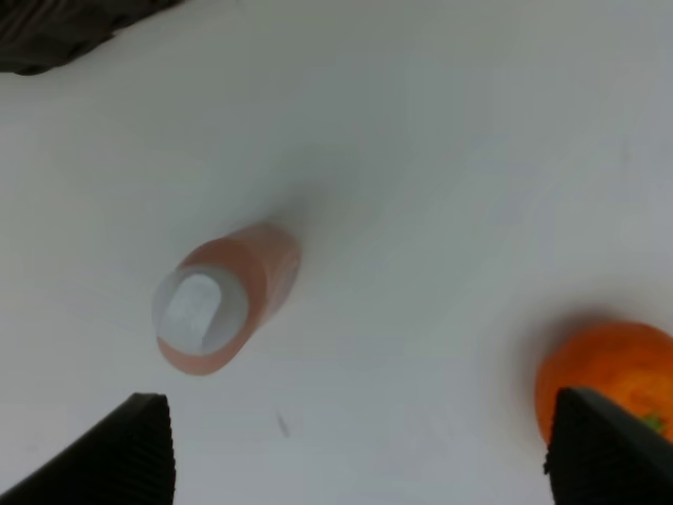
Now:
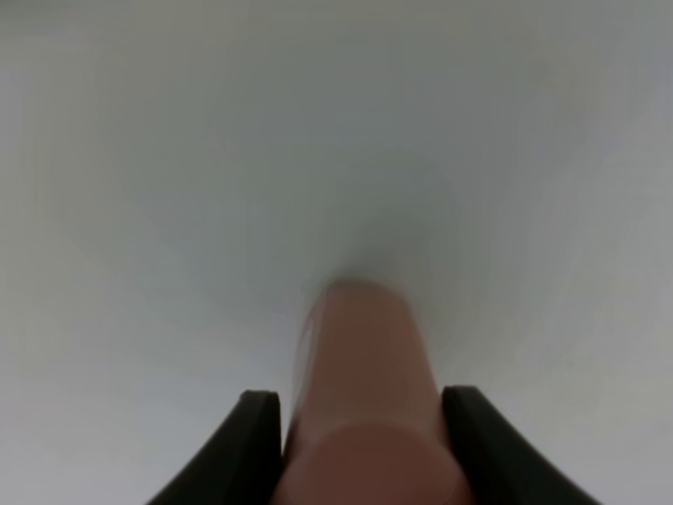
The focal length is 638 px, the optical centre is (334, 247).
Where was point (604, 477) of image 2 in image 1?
[394, 354]
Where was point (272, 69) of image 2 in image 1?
[222, 127]
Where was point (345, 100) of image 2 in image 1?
[260, 145]
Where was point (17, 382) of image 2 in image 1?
[67, 298]
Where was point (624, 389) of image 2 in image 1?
[404, 305]
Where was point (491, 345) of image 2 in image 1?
[335, 280]
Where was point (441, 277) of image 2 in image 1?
[309, 241]
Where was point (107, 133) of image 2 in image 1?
[130, 158]
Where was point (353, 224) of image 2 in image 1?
[263, 211]
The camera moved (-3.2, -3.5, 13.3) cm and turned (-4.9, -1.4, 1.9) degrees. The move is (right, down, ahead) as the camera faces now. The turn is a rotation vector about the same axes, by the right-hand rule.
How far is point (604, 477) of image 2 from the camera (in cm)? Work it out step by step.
In image 1: (394, 354)
Lens distortion: small
With the camera's turn undone = (394, 354) rotated by (4.9, 1.4, -1.9) degrees = (412, 296)
Parallax in x = 412 − 604 = -192 px
Pixels from centre = 412 − 334 = 78 px
Depth = (focal length × move right − pixels from centre × move ahead) ÷ parallax = (638 × (-3.2) − 78 × 13.3) ÷ (-192) = (-2041.6 − 1037.4) ÷ (-192) = -3079 ÷ (-192) = 16.0 cm
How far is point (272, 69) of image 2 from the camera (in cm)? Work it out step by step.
In image 1: (222, 127)
Lens distortion: small
With the camera's turn undone = (222, 127) rotated by (4.9, 1.4, -1.9) degrees = (231, 74)
Parallax in x = 231 − 272 = -41 px
Pixels from centre = 231 − 334 = -103 px
Depth = (focal length × move right − pixels from centre × move ahead) ÷ parallax = (638 × (-3.2) − (-103) × 13.3) ÷ (-41) = (-2041.6 − (-1369.9)) ÷ (-41) = -671.7 ÷ (-41) = 16.4 cm
